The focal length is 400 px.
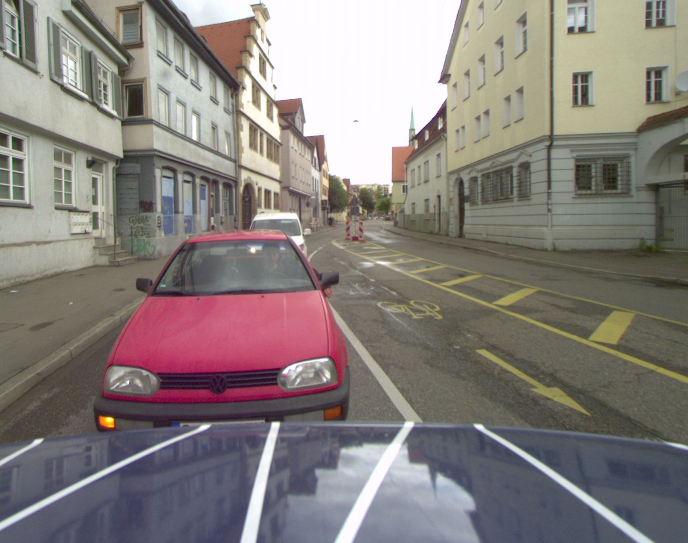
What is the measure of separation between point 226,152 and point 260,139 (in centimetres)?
652

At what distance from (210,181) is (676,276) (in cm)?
1699

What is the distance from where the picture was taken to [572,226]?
17.1m

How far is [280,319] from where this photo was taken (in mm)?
3095

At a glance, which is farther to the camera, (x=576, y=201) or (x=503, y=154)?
(x=503, y=154)

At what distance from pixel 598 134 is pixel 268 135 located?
20.1 metres

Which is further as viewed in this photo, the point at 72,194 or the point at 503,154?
the point at 503,154

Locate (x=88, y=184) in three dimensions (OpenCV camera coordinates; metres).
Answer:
(-7.62, -2.55, 10.43)

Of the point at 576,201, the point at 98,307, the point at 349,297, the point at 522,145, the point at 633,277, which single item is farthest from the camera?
the point at 522,145

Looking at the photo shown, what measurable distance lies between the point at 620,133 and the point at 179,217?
17363 mm

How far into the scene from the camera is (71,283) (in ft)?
28.5

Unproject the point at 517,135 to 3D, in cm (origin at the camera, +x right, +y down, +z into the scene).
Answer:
(751, -612, 1861)

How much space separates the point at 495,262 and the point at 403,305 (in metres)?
8.77

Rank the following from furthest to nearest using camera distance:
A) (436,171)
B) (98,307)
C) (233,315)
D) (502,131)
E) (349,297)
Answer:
1. (436,171)
2. (502,131)
3. (349,297)
4. (98,307)
5. (233,315)

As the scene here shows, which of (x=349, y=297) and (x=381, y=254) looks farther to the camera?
(x=381, y=254)

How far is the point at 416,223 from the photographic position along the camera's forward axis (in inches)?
1545

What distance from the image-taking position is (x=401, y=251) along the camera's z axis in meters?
19.2

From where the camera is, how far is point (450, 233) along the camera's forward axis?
28.4 m

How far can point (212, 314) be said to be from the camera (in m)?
3.21

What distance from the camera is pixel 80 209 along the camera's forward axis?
33.2ft

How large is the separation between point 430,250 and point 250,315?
17.5 m

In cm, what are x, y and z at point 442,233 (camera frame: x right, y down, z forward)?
(679, -288, 3028)

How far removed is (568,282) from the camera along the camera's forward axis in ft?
36.0
